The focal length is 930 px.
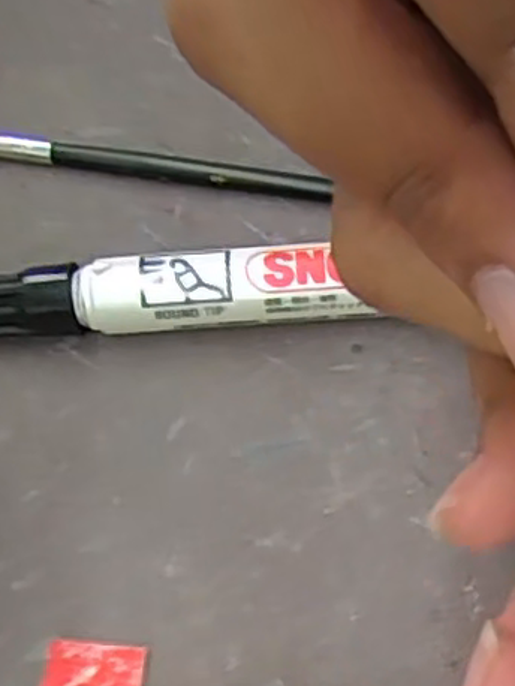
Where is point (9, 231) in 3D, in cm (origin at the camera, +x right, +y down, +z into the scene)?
(-5.3, -2.3, 21.4)

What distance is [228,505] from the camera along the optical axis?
177 mm

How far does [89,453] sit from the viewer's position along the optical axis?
0.607ft

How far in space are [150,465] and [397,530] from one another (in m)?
0.049

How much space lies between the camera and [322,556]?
0.170 meters

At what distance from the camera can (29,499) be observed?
7.17 inches

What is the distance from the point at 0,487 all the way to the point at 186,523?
3.7cm

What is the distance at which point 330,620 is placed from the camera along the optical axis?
0.536ft

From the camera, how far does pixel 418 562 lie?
6.56 inches

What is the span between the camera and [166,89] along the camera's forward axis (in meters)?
0.229

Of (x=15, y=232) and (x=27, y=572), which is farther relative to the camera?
(x=15, y=232)

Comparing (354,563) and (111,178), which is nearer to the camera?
(354,563)

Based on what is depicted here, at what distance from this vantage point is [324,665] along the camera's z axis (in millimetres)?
160

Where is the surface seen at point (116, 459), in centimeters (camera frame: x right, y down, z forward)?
(-2.7, 2.3, 18.4)

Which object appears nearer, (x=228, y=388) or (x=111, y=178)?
(x=228, y=388)

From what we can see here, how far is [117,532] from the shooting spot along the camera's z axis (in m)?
0.177

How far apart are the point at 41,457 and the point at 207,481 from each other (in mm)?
33

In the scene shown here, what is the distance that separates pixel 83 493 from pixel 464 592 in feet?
0.244

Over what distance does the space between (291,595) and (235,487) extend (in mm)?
24

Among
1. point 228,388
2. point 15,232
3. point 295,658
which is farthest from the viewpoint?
point 15,232

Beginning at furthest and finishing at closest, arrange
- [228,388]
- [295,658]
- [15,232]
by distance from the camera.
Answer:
[15,232] → [228,388] → [295,658]

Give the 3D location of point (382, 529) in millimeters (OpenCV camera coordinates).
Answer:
(23, 35, 171)
